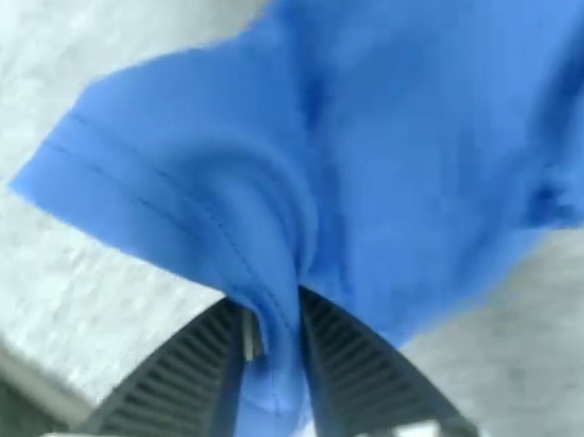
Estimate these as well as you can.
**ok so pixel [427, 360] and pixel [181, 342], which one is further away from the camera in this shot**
pixel [427, 360]

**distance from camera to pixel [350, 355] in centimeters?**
10.0cm

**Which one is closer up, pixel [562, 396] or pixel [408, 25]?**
pixel [408, 25]

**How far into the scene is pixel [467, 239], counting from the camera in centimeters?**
17.0cm

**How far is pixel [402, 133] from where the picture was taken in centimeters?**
15.7cm

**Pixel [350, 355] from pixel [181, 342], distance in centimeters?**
3.6cm

